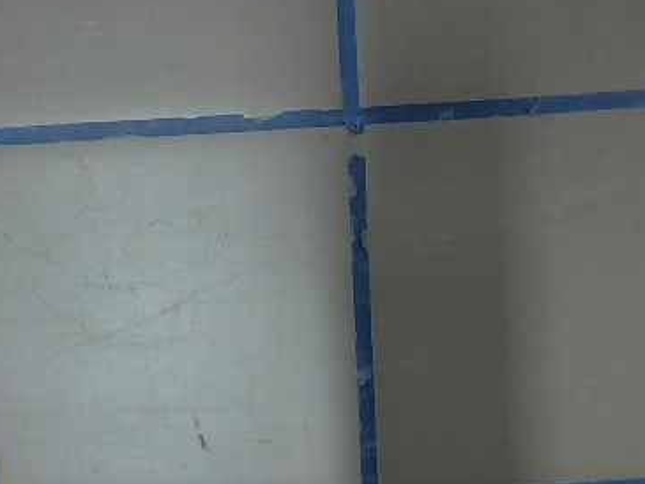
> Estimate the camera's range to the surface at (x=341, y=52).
Approximately 46.2 centimetres.
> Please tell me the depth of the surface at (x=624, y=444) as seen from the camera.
Maybe 51.8 centimetres.
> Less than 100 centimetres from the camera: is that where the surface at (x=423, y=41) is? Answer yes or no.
yes
